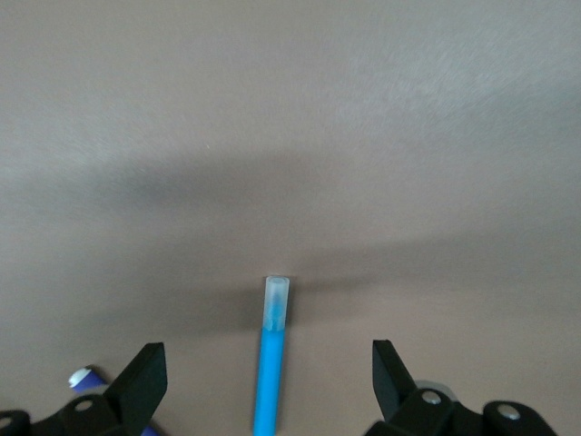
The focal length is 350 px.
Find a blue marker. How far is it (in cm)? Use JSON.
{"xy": [270, 363], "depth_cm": 24.4}
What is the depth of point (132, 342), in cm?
25.8
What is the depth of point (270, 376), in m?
0.246
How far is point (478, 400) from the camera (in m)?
0.256
